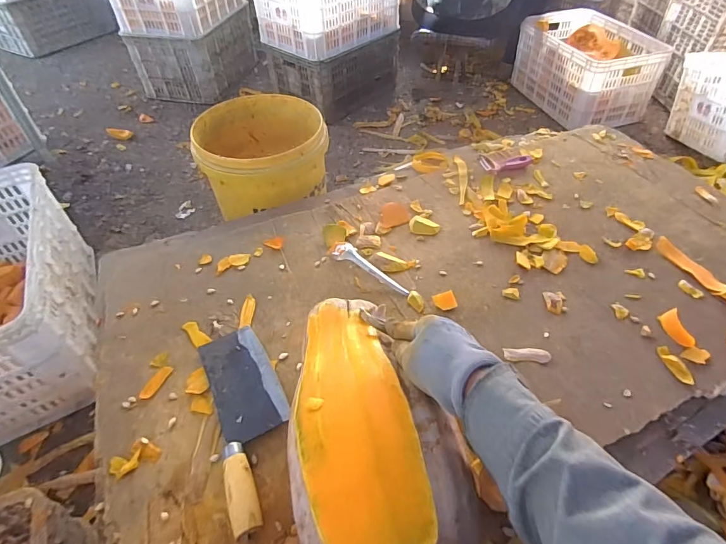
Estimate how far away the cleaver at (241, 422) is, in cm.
54.5
